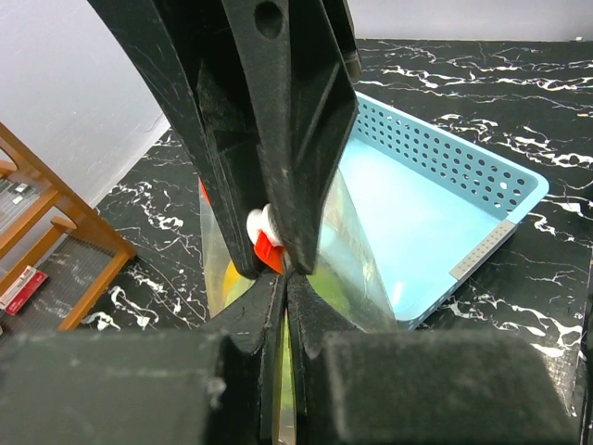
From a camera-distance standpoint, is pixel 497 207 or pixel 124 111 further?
pixel 124 111

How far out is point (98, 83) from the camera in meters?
0.62

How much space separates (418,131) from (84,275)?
0.51 meters

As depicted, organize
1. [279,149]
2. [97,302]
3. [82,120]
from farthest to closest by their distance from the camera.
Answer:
[82,120] > [97,302] > [279,149]

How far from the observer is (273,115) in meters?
0.11

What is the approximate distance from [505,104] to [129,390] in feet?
2.09

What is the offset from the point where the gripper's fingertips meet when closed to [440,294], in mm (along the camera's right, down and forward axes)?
(128, 39, 155)

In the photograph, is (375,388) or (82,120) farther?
(82,120)

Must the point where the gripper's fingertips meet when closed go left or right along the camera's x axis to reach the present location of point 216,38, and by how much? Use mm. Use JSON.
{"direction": "left", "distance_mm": 23}

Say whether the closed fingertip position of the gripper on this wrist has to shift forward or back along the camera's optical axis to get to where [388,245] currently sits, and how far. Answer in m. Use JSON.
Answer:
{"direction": "forward", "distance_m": 0.290}

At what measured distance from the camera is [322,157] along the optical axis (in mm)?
140

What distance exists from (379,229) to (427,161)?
0.11 metres

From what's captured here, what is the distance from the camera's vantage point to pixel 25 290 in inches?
20.85

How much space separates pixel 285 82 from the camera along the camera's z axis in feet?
0.34

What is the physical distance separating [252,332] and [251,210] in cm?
5.7

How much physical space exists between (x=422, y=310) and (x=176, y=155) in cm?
52.6

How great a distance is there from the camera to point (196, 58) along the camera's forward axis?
0.382ft

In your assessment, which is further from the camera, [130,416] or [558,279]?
[558,279]

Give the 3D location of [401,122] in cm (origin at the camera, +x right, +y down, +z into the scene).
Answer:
(14.1, -12.9, 45.8)

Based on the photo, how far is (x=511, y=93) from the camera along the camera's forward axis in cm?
54.6

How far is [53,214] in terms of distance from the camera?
1.927 feet

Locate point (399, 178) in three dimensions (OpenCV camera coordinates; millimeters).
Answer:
(150, -63, 496)

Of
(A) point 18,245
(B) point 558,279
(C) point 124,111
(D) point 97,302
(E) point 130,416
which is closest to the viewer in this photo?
(E) point 130,416

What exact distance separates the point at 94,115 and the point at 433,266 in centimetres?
59.7

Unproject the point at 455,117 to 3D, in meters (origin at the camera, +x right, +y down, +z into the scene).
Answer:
(0.250, -0.162, 0.544)

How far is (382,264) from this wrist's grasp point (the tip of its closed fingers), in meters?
0.30

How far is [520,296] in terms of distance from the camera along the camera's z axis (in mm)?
368
